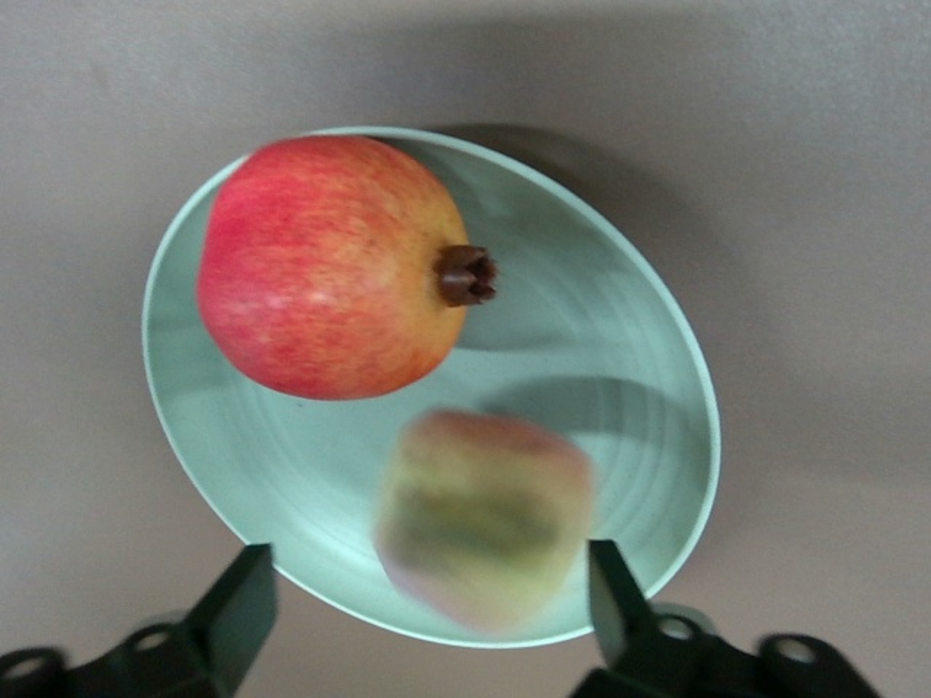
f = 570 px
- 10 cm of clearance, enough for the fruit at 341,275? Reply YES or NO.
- YES
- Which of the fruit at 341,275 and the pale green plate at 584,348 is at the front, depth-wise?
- the fruit
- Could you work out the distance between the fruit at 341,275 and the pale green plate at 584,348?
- 9.2 cm
